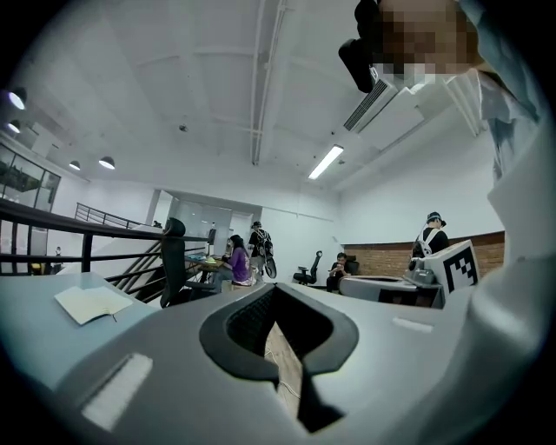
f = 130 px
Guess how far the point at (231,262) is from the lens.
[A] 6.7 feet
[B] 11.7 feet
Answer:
[A] 6.7 feet
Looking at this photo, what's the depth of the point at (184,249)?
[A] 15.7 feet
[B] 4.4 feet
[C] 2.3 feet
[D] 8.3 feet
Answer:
[B] 4.4 feet
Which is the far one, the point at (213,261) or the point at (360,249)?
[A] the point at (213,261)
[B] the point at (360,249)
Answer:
[B] the point at (360,249)
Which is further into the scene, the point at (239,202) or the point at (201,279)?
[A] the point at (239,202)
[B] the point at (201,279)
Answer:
[A] the point at (239,202)
